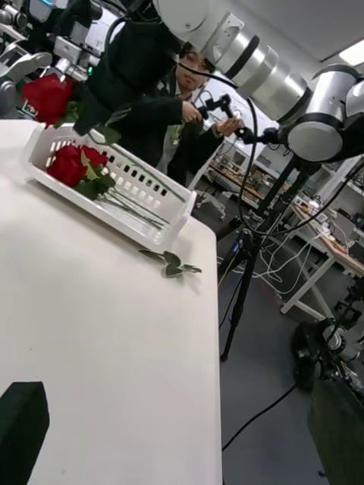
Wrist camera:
How do I get the red flower at x=51, y=100 to the location of the leaf at x=174, y=260? Answer in camera directions: left/right, up/down, forward/back.
Options: 169mm left, 244mm down, 273mm forward | 169mm right, 244mm up, 273mm forward | 169mm right, 244mm down, 273mm forward | 169mm left, 244mm up, 273mm forward
Answer: 169mm right, 244mm down, 273mm forward
Is the red flower narrower than 32mm or not?
Options: No | Yes
Answer: No
